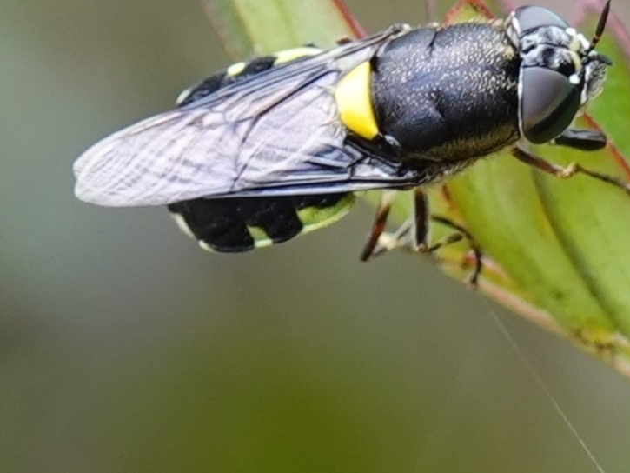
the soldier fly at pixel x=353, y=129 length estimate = 0.5 inches
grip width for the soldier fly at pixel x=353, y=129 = 0.2 inches
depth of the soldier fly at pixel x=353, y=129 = 1.5 inches
